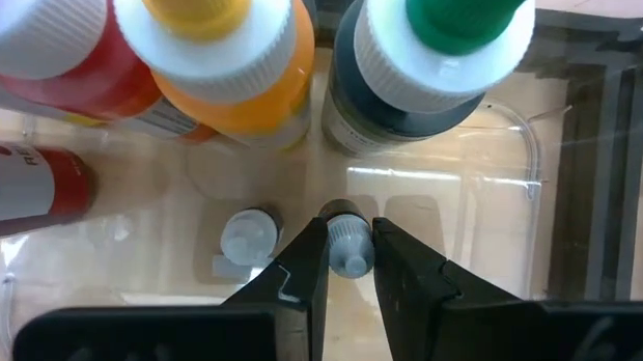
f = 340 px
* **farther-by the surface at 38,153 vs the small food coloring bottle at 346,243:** 0.023 meters
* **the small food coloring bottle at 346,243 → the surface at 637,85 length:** 0.137 meters
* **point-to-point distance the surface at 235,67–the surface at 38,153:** 0.115 meters
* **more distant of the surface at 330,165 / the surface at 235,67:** the surface at 330,165
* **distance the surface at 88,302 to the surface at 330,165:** 0.122 meters
